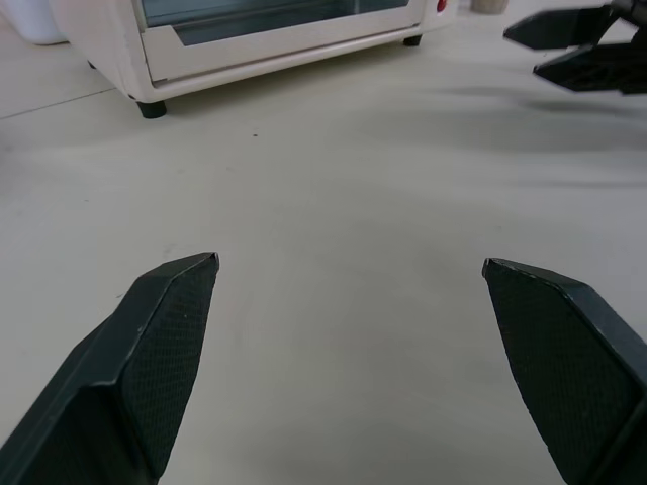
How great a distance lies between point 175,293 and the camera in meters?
0.075

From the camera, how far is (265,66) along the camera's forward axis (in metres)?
0.282

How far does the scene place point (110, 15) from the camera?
0.729 ft

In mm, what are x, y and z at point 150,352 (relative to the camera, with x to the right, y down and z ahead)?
(-28, 18, 64)

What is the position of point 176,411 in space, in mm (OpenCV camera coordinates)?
(-27, 31, 73)

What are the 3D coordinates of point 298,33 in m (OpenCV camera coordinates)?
(-0.018, -0.152, 0.285)

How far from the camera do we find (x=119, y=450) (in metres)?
0.060

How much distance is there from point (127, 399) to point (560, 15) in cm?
32.9

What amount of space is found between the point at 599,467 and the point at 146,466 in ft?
0.240

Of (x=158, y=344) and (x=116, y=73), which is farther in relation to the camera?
(x=116, y=73)

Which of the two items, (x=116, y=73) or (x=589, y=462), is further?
(x=116, y=73)

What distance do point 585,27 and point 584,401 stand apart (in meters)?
0.291

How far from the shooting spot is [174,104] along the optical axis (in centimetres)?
29.8

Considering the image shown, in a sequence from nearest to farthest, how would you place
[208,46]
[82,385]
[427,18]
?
[82,385], [208,46], [427,18]

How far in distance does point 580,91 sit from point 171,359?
1.056 feet

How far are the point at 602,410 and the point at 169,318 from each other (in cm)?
7.3

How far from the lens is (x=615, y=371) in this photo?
6.0cm

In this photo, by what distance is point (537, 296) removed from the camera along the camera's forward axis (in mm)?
80

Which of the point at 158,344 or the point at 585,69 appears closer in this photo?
the point at 158,344

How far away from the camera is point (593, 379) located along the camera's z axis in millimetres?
64

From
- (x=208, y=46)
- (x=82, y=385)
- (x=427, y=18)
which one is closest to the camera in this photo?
(x=82, y=385)

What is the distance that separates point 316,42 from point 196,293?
0.877 ft

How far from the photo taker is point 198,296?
0.088m
